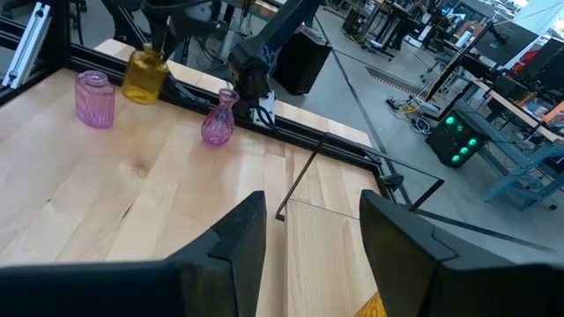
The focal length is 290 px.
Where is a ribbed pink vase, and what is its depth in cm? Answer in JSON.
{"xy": [94, 91], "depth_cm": 44.5}
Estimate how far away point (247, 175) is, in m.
0.533
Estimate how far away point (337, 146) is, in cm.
72.7
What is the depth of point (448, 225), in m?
2.378
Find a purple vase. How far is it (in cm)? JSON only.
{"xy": [218, 126], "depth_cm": 53.0}
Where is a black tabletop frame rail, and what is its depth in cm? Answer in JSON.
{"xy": [63, 54], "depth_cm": 55.1}
